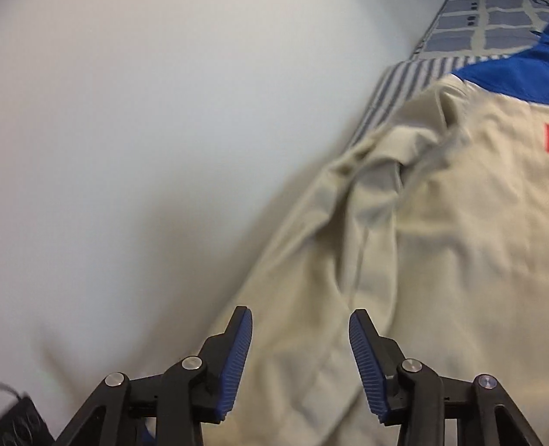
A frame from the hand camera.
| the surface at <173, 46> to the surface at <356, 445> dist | 42.1 centimetres |
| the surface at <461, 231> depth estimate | 17.8 centimetres |
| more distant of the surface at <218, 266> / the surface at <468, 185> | The surface at <218, 266> |
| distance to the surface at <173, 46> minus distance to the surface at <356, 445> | 9.5 centimetres |
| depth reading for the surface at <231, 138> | 31.3 centimetres |
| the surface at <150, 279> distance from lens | 28.7 centimetres |
